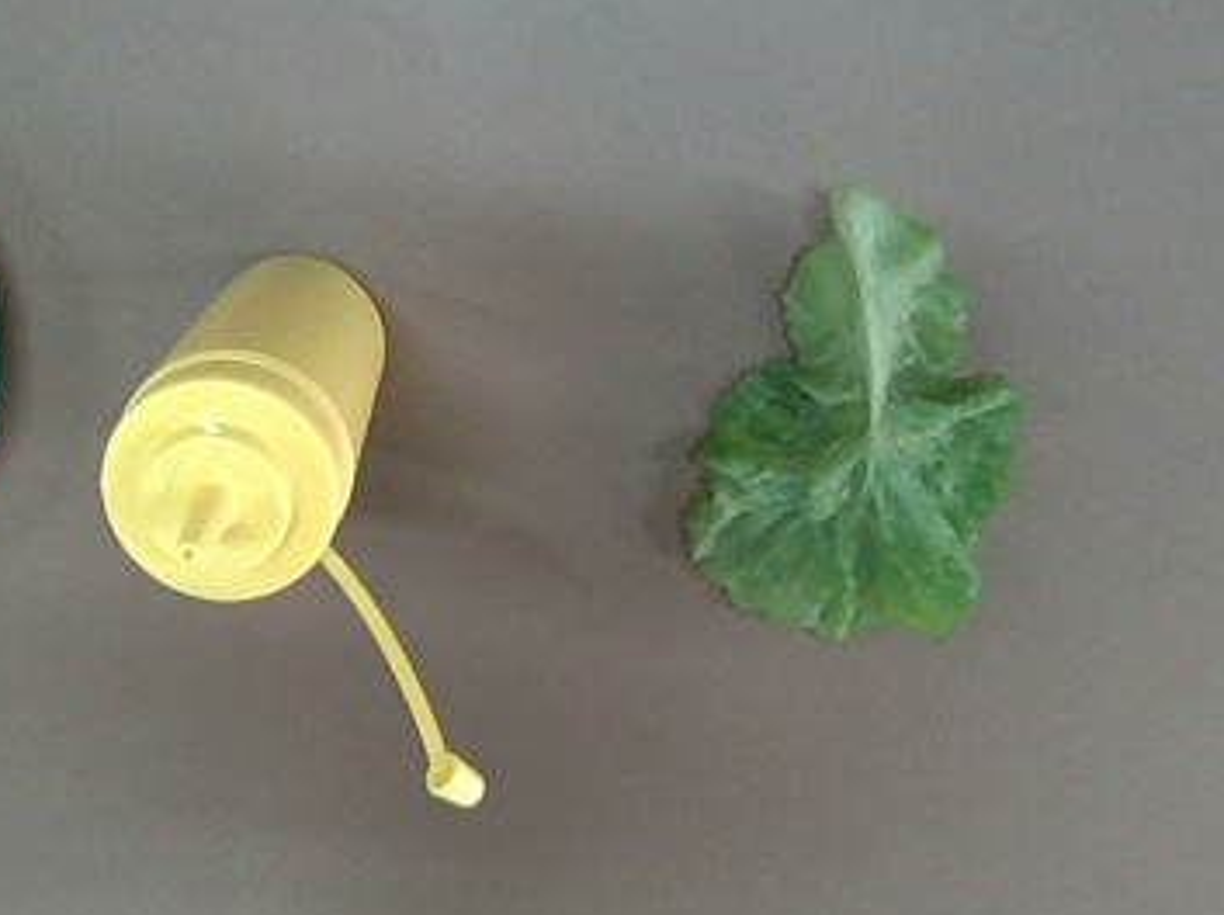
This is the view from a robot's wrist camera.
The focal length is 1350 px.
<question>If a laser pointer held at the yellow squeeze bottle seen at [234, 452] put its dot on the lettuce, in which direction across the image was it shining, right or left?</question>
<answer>Right</answer>
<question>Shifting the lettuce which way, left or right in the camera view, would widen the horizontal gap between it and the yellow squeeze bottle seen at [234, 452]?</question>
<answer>Right</answer>
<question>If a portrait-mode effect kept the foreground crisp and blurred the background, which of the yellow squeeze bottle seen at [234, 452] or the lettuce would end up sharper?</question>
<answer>The yellow squeeze bottle</answer>
